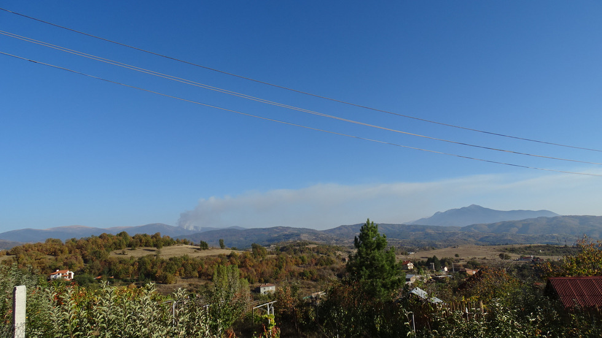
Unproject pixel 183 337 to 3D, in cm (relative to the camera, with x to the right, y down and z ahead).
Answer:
(-143, 207, 378)

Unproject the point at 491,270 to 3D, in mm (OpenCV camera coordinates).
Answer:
(12211, 6528, 19734)

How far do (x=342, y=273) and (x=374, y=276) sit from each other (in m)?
32.6

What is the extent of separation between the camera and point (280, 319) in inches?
507

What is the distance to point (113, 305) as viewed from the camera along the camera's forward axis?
391 centimetres

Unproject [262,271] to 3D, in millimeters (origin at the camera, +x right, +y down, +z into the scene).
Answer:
(-6846, 18293, 54969)

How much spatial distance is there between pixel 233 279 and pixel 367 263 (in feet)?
37.0

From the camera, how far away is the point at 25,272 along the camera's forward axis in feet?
37.4

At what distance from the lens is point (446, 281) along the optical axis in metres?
11.0

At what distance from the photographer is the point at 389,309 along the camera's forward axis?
9.55 meters

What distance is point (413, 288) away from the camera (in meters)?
11.0

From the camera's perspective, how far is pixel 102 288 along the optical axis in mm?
4191

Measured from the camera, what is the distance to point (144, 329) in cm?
353

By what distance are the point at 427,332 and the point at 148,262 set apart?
5092 centimetres

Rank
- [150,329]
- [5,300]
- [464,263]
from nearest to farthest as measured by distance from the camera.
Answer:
[150,329], [5,300], [464,263]

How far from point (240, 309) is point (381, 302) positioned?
4.70m

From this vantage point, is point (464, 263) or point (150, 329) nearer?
point (150, 329)

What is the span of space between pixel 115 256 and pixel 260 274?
25.0 metres

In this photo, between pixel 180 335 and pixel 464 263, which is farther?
pixel 464 263

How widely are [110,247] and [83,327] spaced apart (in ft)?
211

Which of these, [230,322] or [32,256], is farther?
[32,256]

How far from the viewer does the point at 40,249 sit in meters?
48.6

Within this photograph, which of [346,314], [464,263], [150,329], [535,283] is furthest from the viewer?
[464,263]
